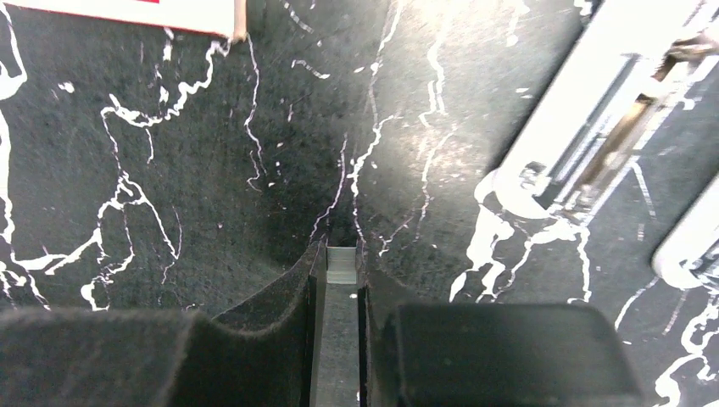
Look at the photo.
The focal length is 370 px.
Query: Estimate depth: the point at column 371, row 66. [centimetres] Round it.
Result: 13
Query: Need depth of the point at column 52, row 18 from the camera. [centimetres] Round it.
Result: 12
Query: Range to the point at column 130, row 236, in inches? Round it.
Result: 6
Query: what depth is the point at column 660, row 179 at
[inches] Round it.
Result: 6
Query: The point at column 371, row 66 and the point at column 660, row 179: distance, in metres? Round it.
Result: 0.13
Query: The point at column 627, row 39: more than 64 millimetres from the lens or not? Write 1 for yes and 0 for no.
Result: 1
